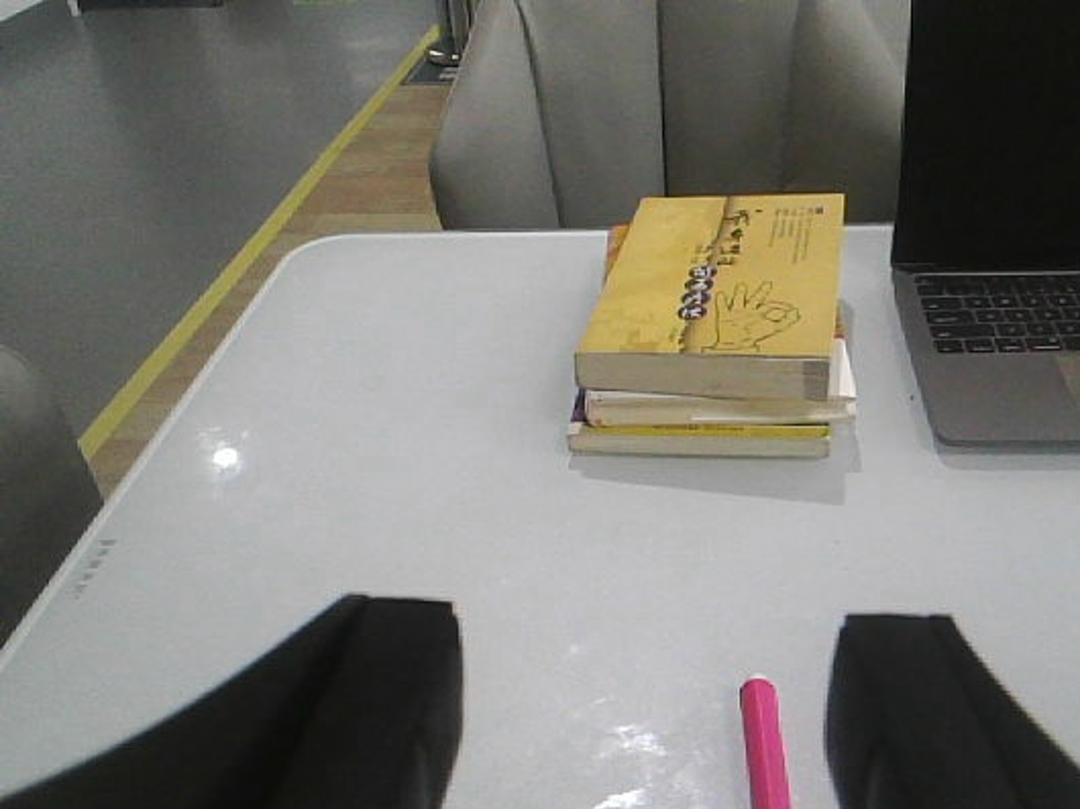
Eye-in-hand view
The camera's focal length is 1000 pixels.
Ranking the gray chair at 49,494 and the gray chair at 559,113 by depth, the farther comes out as the gray chair at 559,113.
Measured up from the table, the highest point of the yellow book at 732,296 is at 70 millimeters.
